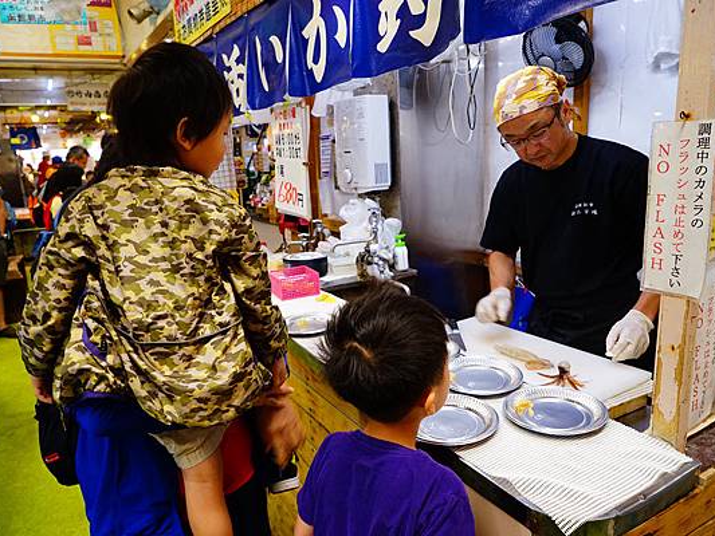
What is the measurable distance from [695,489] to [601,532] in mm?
392

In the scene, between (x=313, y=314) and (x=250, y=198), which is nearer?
(x=313, y=314)

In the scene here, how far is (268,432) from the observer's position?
5.43 ft

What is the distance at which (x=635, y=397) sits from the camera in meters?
1.86

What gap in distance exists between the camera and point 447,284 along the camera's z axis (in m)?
4.61

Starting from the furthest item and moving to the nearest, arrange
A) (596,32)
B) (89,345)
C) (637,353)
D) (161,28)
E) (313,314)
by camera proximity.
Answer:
(161,28), (596,32), (313,314), (637,353), (89,345)

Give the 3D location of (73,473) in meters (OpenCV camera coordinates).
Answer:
(-0.87, 0.63, 1.66)

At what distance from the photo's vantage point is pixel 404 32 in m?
2.49

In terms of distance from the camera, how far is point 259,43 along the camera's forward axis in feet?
13.7

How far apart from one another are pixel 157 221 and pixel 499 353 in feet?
4.86

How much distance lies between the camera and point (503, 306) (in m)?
2.49

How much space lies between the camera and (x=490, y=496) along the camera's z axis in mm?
1369

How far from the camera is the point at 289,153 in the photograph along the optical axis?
185 inches

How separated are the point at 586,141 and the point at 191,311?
78.5 inches

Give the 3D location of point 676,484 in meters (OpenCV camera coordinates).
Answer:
(0.76, 0.51, 1.31)

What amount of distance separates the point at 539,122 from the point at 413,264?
2.48 meters

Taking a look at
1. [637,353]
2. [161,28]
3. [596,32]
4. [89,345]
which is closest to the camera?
[89,345]

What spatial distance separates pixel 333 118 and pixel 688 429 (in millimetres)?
3892

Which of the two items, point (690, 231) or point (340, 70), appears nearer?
point (690, 231)

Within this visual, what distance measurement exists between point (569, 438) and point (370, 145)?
10.3ft

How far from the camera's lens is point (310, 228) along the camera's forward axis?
4.83 m

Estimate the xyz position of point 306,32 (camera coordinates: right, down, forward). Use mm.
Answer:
(-322, -1485, 3448)

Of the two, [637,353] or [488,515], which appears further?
[637,353]
